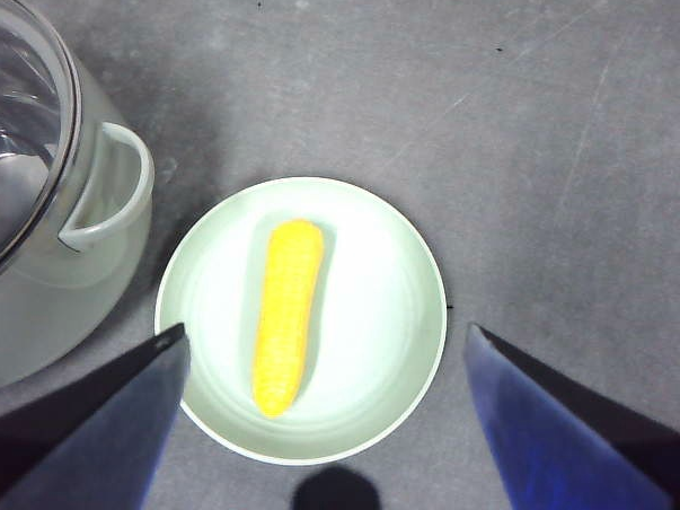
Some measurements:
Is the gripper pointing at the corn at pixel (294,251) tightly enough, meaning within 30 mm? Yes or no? no
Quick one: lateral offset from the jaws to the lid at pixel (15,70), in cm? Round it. left 22 cm
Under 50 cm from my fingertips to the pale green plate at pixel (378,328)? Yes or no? yes
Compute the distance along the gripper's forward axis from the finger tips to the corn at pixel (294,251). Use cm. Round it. 21 cm
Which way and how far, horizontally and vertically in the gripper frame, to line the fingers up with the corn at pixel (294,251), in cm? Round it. left 2 cm and down 6 cm
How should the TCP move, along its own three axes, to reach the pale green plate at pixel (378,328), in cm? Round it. right 4 cm, down 12 cm and forward 21 cm
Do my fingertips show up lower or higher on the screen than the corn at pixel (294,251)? lower
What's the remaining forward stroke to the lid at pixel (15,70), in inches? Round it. 10 in
